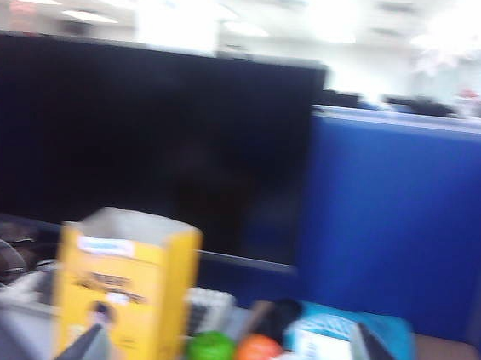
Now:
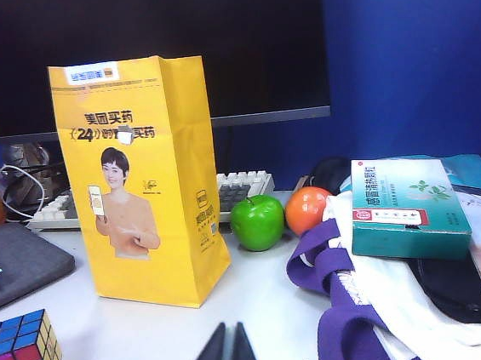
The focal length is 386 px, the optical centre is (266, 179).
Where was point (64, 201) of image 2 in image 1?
[40, 279]
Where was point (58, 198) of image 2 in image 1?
[35, 273]
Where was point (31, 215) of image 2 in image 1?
[4, 285]
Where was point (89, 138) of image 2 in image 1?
[88, 288]
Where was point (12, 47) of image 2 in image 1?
[31, 146]
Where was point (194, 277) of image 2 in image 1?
out of view
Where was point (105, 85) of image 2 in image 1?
[117, 256]
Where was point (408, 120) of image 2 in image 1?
[356, 278]
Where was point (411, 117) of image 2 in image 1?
[359, 277]
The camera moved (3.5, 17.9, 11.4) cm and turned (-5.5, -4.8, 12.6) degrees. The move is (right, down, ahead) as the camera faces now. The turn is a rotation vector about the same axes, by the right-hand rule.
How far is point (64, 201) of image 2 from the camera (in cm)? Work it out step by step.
Same point in image 1: (40, 279)
Lens distortion: small
Corrected for the turn = (40, 279) rotated by (5.5, 4.8, -12.6) degrees = (107, 277)
Shift in y = 277 - 201 = 76 px
Pixels from centre = 277 - 179 = 98 px
Depth = (focal length * move down - pixels from centre * move ahead) / shift = (386 * 17.9 - 98 * 11.4) / 76 = (6909.4 - 1117.2) / 76 = 5792.2 / 76 = 76.2 cm
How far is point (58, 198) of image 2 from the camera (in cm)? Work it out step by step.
Same point in image 1: (35, 273)
Lens distortion: small
Corrected for the turn = (35, 273) rotated by (5.5, 4.8, -12.6) degrees = (101, 273)
Shift in y = 273 - 198 = 75 px
Pixels from centre = 273 - 179 = 94 px
Depth = (focal length * move down - pixels from centre * move ahead) / shift = (386 * 17.9 - 94 * 11.4) / 75 = (6909.4 - 1071.6) / 75 = 5837.8 / 75 = 77.8 cm
